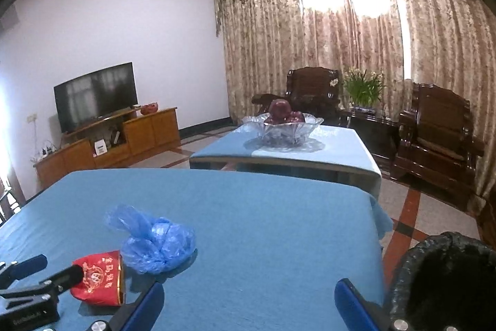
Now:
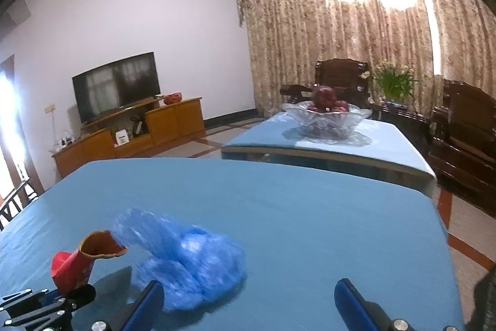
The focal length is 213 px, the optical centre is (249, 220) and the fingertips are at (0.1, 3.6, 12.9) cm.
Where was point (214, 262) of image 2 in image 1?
[173, 240]
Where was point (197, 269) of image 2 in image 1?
[162, 246]
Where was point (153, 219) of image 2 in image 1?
[134, 210]
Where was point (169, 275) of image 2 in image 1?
[143, 249]
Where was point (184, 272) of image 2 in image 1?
[153, 248]
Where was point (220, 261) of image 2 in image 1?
[177, 240]
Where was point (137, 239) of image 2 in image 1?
[122, 225]
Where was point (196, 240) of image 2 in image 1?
[162, 226]
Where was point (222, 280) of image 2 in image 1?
[178, 254]
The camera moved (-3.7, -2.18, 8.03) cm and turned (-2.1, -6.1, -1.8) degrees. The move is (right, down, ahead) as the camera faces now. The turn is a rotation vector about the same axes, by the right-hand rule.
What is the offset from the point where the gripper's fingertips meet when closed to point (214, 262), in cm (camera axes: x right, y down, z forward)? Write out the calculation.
In image 1: (173, 240)
Lens distortion: small
Corrected for the turn = (173, 240) rotated by (2.1, 6.1, 1.8) degrees = (197, 230)
Parallax in y = 230 − 262 = -32 px
Pixels from centre = 230 − 220 = 10 px
Depth = (focal length × move down − pixels from centre × move ahead) ÷ parallax = (213 × (-2.18) − 10 × 8.03) ÷ (-32) = (-464.34 − 80.3) ÷ (-32) = -544.64 ÷ (-32) = 17.0 cm
Right of the camera ≈ -2.9 cm
Down from the camera ≈ 3.5 cm
Offset = (right, down, depth) − fingertips = (-2.9, 3.5, 17.0) − (0.1, 3.6, 12.9) = (-3.0, -0.1, 4.1) cm
Would closing now pinch that exact spot? no
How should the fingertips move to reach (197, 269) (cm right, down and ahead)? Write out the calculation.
In image 1: (162, 246)
Lens distortion: small
Corrected for the turn = (162, 246) rotated by (2.1, 6.1, 1.8) degrees = (187, 235)
Parallax in y = 235 − 269 = -34 px
Pixels from centre = 235 − 220 = 15 px
Depth = (focal length × move down − pixels from centre × move ahead) ÷ parallax = (213 × (-2.18) − 15 × 8.03) ÷ (-34) = (-464.34 − 120.45) ÷ (-34) = -584.79 ÷ (-34) = 17.2 cm
Right of the camera ≈ -4.3 cm
Down from the camera ≈ 4.2 cm
Offset = (right, down, depth) − fingertips = (-4.3, 4.2, 17.2) − (0.1, 3.6, 12.9) = (-4.4, 0.6, 4.3) cm
Would closing now pinch that exact spot? no
